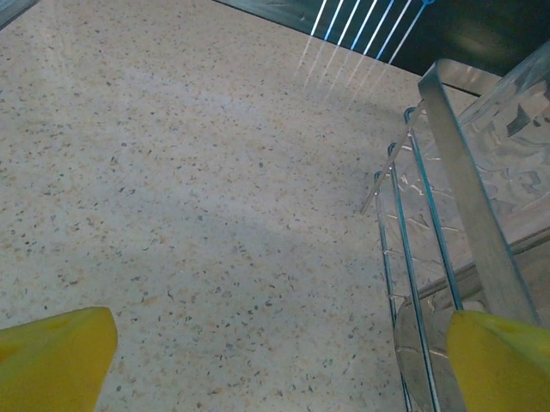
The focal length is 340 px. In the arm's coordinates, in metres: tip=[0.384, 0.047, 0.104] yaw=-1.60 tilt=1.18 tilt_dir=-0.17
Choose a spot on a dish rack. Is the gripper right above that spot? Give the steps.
Dish rack: pixel (461, 190)
Going straight down, the gripper lands at: (219, 390)
Offset right in the image ~ 0.080 m
Offset up in the image ~ 0.065 m
Image right, in the arm's axes = (cos(yaw), sin(yaw)) = (cos(-1.60), sin(-1.60)) = (-0.029, -1.000)
Image up, in the arm's axes = (-sin(yaw), cos(yaw)) = (1.000, -0.029)
Move = offset right * image right + offset up * image up = 0.080 * (-0.029, -1.000) + 0.065 * (1.000, -0.029) = (0.063, -0.082) m
Goal = tip + move = (0.384, 0.047) + (0.063, -0.082) = (0.447, -0.035) m
Distance to move = sqrt(0.063**2 + (-0.082)**2) = 0.103 m
Lined up (within 0.02 m)? 0.103 >= 0.02, so no
